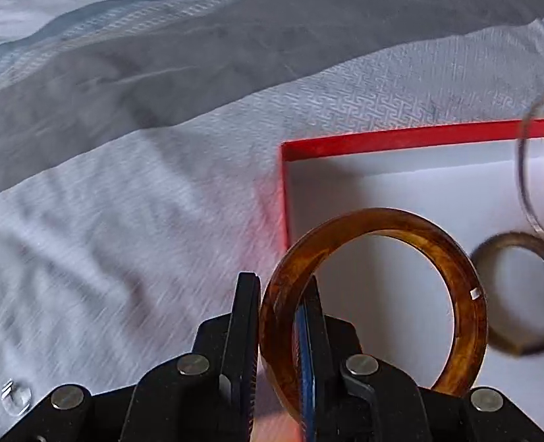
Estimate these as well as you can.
Any idea how far the surface at (162,134) is from the surface at (409,1)?
a: 0.27 meters
b: 0.14 meters
Answer: a
Any idea how far the surface at (481,215) is from the surface at (436,361)?
a: 0.10 meters
b: 0.06 meters
c: 0.04 meters
d: 0.14 meters
Answer: a
Any idea how far the surface at (348,231) is from the surface at (209,261)?
a: 0.12 meters
b: 0.40 meters
c: 0.07 meters
d: 0.22 meters
Answer: a
In this image, which is closer: the surface at (209,261) or the surface at (543,80)?
a: the surface at (543,80)
b: the surface at (209,261)
Answer: b
The surface at (436,361) and the surface at (162,134): which is further from the camera?
a: the surface at (162,134)
b: the surface at (436,361)
Answer: a
